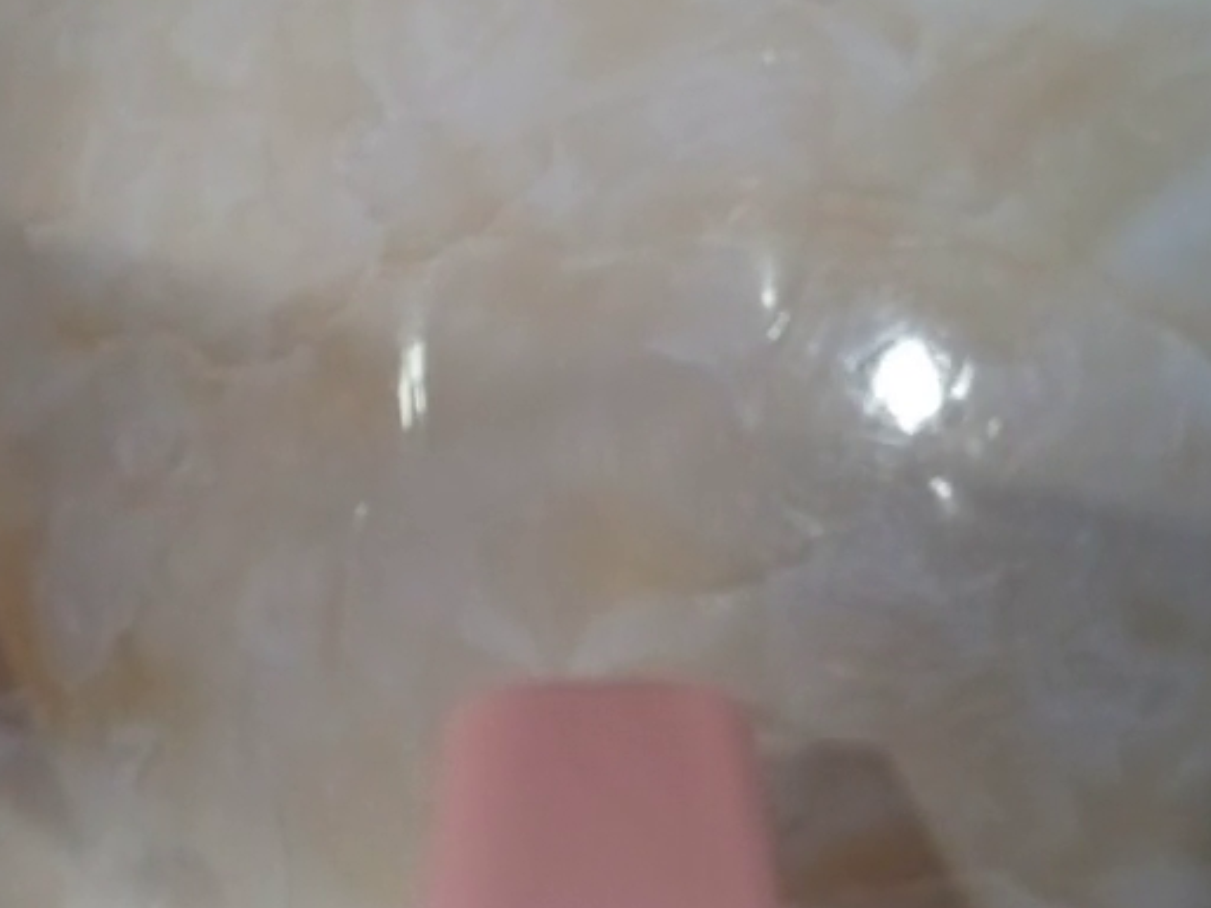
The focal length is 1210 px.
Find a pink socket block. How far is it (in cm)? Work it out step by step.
Pixel: (599, 821)
Opposite edges: (438, 814), (762, 814)
Apparent size = 762 - 438 = 324 px
Actual size ≈ 2.4 cm
Depth = focal length · actual size / apparent size = 1210 · 2.4 / 324 = 9.0 cm
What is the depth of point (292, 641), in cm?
15.9
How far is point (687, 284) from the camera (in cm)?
14.4
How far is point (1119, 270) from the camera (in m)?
0.123
